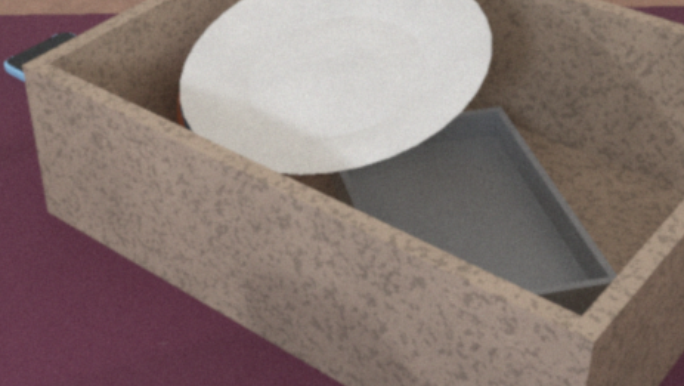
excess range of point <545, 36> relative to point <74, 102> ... 5 inches.
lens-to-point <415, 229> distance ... 30 inches.
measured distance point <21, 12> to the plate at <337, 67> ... 81 inches.
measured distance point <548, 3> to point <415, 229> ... 7 inches.
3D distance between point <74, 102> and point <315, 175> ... 8 inches.
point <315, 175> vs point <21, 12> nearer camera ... Point <315, 175>.
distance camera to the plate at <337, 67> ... 30 inches.
